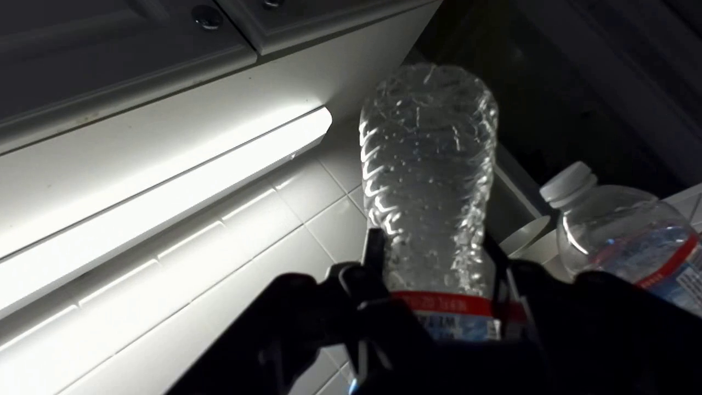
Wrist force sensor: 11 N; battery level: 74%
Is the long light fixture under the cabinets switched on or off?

Switched on

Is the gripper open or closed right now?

The gripper is closed around a clear plastic bottle.

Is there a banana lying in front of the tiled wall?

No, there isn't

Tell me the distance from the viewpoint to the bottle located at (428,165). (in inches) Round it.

6in

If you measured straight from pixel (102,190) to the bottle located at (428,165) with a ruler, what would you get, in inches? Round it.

19in

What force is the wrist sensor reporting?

The wrist force sensor is reporting 11 N.

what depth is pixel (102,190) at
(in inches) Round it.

19in

